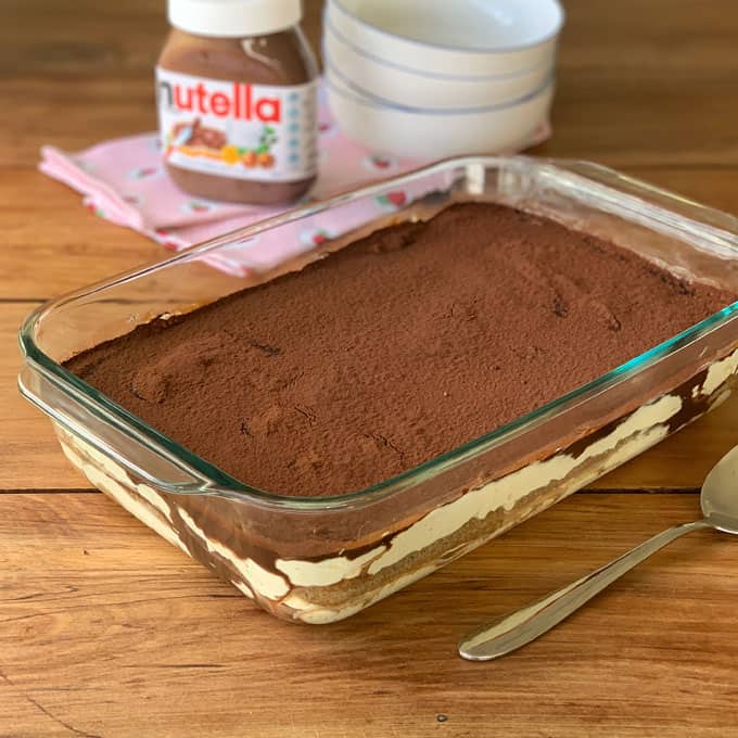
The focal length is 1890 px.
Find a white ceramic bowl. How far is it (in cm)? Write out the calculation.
Position in the image: (436, 124)
Endpoints: (336, 119), (543, 122)
Size in pixels = √((543 − 336)² + (122 − 119)²) = 207 px
Physical size ≈ 12.5 cm
Depth = focal length × physical size ÷ size in pixels = 1890 × 12.5 ÷ 207 = 114.1 cm
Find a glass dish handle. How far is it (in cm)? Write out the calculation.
Position in the image: (110, 436)
Endpoints: (18, 376), (205, 493)
Size in pixels = √((205 − 18)² + (493 − 376)²) = 221 px
Physical size ≈ 9.6 cm
Depth = focal length × physical size ÷ size in pixels = 1890 × 9.6 ÷ 221 = 82.1 cm
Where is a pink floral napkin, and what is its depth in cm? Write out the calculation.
Position in the image: (200, 219)
Endpoints: (43, 172), (547, 137)
Size in pixels = √((547 − 43)² + (172 − 137)²) = 505 px
Physical size ≈ 30.5 cm
Depth = focal length × physical size ÷ size in pixels = 1890 × 30.5 ÷ 505 = 114.1 cm
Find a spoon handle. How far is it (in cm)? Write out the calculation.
Position in the image: (559, 602)
Endpoints: (463, 657), (702, 520)
Size in pixels = √((702 − 463)² + (657 − 520)²) = 275 px
Physical size ≈ 12.1 cm
Depth = focal length × physical size ÷ size in pixels = 1890 × 12.1 ÷ 275 = 83.2 cm
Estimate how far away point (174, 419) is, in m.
0.855
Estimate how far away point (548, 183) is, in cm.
104.1
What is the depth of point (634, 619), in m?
0.836
